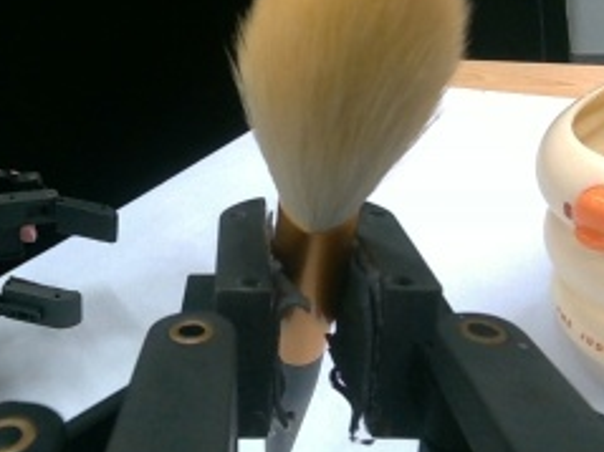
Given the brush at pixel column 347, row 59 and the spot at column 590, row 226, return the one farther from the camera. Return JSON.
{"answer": "spot at column 590, row 226"}
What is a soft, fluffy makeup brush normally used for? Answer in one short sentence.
It is normally used to apply or blend powder on the face.
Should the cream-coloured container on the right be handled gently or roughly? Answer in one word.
Gently
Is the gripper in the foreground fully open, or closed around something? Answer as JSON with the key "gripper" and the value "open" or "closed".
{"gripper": "closed"}
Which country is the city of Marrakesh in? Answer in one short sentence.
Marrakesh is in Morocco.
